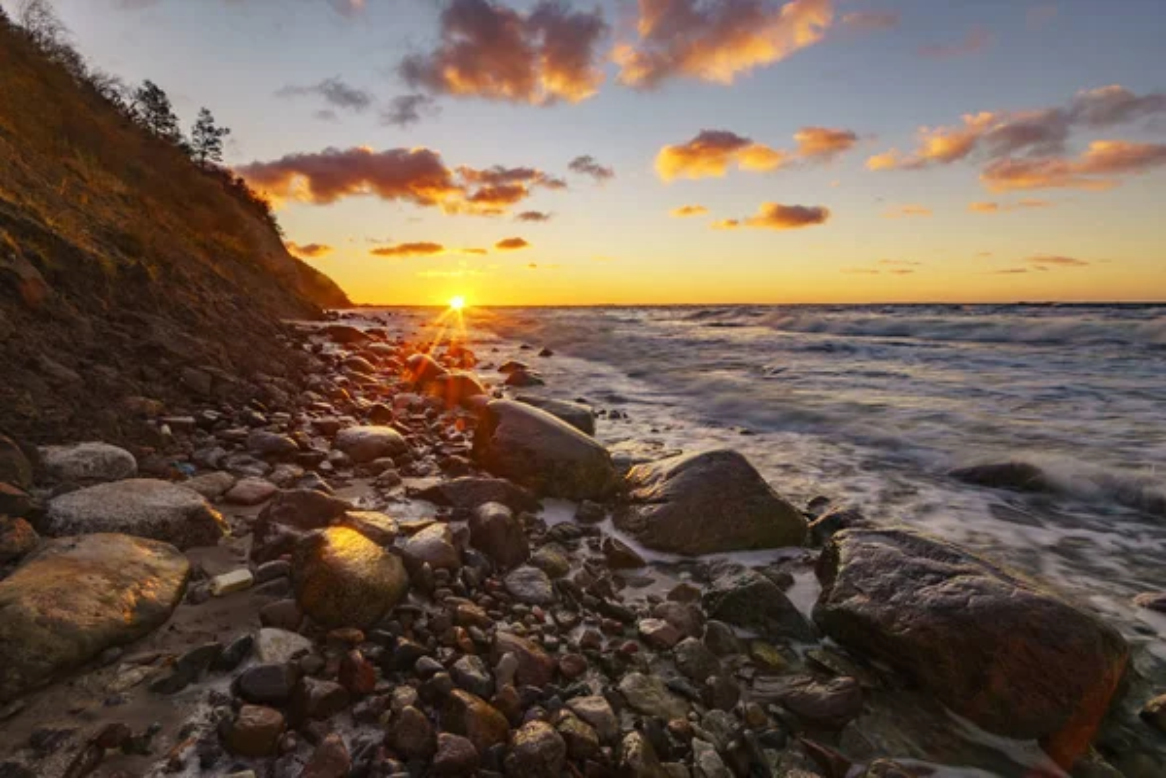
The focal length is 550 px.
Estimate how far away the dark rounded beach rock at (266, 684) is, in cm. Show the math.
Endpoints: (233, 684), (297, 684)
Actual span ~ 24.7 cm
Span in the image = 297 - 233 = 64 px
Depth = focal length * actual span / span in the image = 550 * 24.7 / 64 = 212.3 cm
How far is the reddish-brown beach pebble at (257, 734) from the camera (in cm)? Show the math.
Endpoints: (222, 731), (284, 731)
Actual span ~ 21.6 cm
Span in the image = 284 - 222 = 62 px
Depth = focal length * actual span / span in the image = 550 * 21.6 / 62 = 191.6 cm
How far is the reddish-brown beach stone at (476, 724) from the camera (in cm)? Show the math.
Endpoints: (444, 702), (507, 741)
Actual span ~ 28.3 cm
Span in the image = sqrt((507 - 444)**2 + (741 - 702)**2) = 74 px
Depth = focal length * actual span / span in the image = 550 * 28.3 / 74 = 210.3 cm
